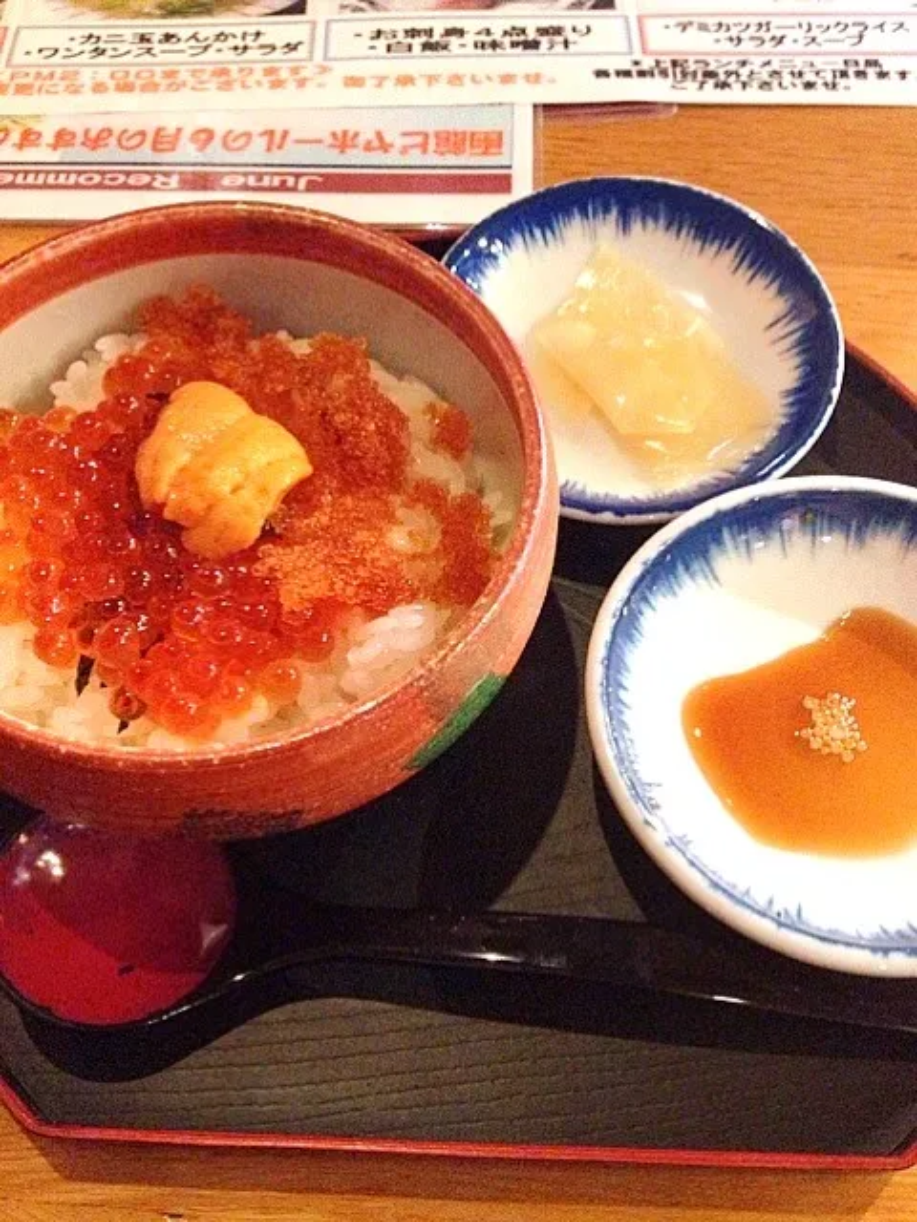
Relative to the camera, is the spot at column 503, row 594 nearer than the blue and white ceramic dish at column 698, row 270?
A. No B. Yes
B. Yes
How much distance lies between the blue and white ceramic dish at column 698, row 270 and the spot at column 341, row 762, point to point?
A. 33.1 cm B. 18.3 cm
B. 18.3 cm
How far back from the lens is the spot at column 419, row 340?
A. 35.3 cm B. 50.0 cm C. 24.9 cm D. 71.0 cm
A. 35.3 cm
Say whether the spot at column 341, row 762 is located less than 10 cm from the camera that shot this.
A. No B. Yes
A. No
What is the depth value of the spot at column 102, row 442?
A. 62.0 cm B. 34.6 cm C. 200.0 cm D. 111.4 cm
B. 34.6 cm
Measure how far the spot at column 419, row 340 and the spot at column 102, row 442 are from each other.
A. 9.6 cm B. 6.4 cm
B. 6.4 cm
